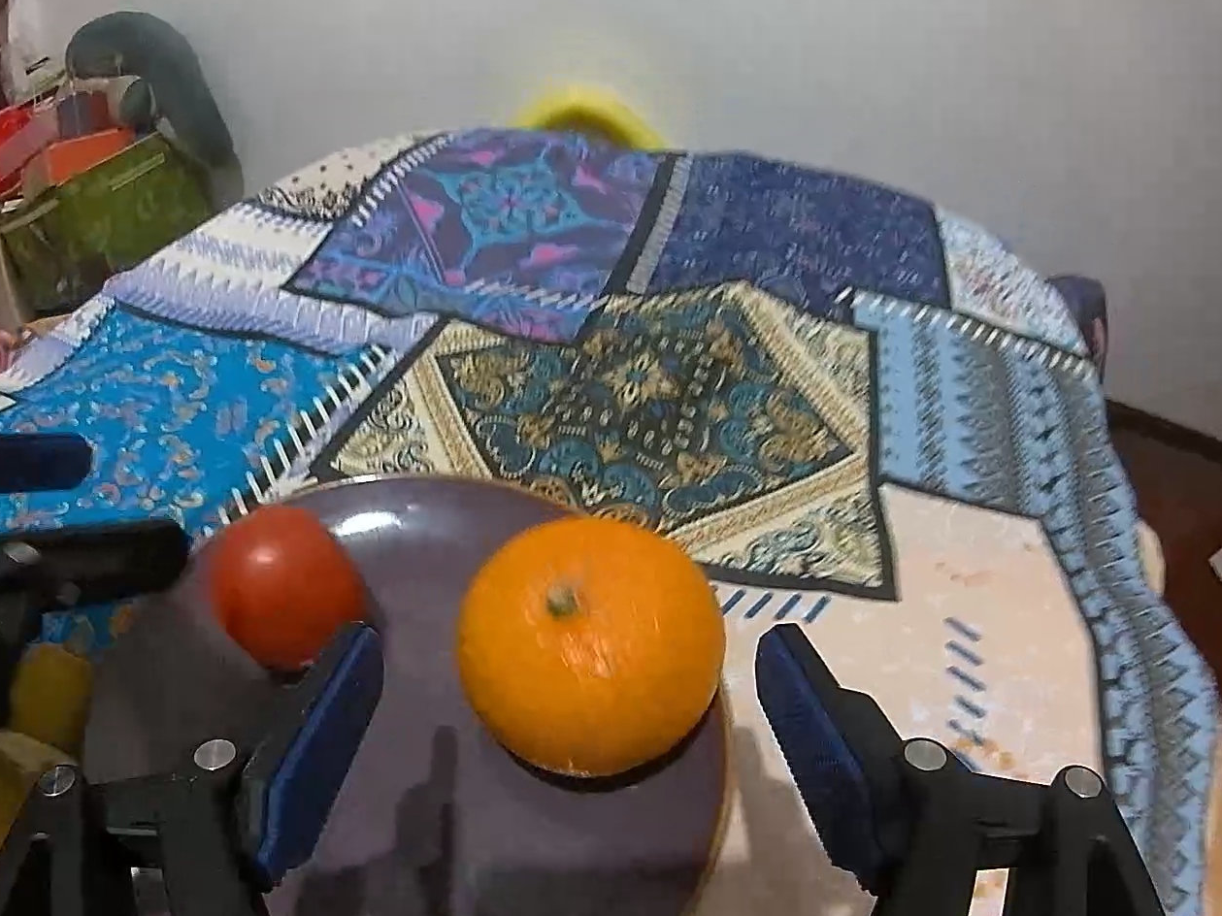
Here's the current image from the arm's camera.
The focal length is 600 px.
Tell me how far into the scene the large orange @ (x=591, y=631) sits, measured from the camera. Measure in millimeters. Leave out the unit.
Answer:
129
Tell me if the large orange @ (x=591, y=631) is wider than 80 mm.
Answer:
No
